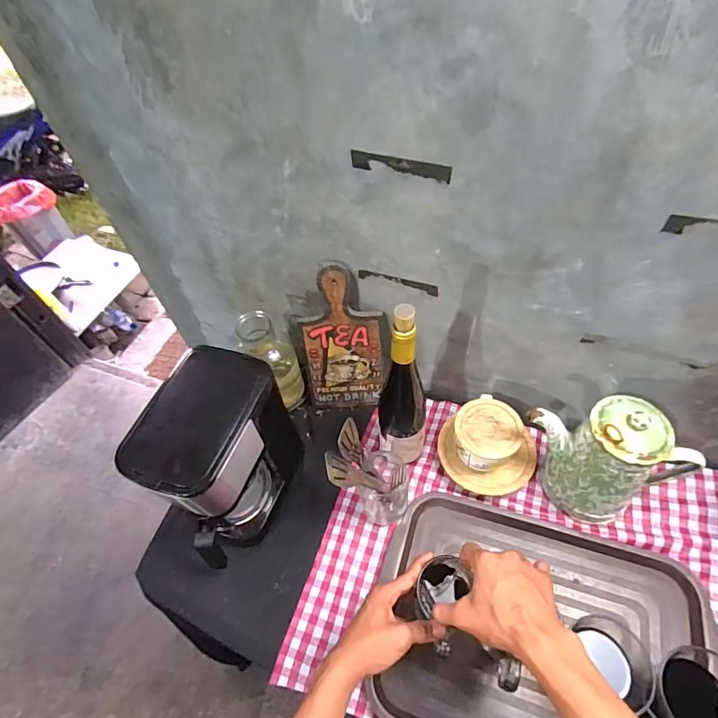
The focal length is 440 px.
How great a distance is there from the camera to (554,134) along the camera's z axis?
41.4 centimetres

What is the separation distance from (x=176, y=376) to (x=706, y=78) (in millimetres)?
618

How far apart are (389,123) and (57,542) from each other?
1580 mm

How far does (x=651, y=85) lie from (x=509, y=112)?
114 millimetres

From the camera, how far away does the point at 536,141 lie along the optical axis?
1.399 feet

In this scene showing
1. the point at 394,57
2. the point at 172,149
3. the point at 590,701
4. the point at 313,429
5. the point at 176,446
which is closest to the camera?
the point at 590,701

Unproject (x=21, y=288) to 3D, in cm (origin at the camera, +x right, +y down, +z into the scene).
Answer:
(-119.4, -25.1, 155.0)

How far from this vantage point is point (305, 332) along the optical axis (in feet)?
2.38

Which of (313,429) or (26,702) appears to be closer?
(313,429)

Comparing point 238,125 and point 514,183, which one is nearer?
point 514,183

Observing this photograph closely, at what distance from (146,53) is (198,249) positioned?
0.30 metres

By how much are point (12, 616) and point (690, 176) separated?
5.845 feet

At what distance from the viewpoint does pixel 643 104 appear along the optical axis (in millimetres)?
371

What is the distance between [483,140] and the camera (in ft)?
1.47

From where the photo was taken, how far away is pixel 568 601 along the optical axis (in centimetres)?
61.6

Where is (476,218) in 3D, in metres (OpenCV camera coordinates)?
(0.139, -0.166, 0.519)

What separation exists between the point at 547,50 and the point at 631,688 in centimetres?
67.0

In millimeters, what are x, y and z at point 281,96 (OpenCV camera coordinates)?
(-87, -297, 495)

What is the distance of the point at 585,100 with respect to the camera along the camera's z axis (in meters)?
0.38

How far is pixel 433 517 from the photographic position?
703 millimetres

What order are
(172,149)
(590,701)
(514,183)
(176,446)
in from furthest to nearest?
(172,149)
(176,446)
(514,183)
(590,701)

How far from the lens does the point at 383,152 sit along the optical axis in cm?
49.8

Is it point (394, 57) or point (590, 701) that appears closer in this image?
point (590, 701)
